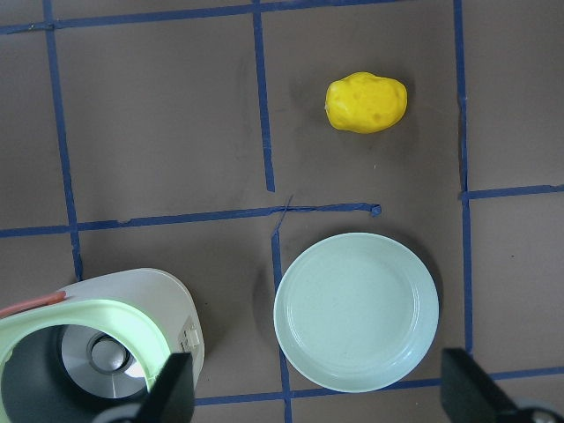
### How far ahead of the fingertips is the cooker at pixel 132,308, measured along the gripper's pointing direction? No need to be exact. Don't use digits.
Seven inches

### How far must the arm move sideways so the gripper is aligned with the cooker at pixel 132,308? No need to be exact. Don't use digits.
Left by six inches

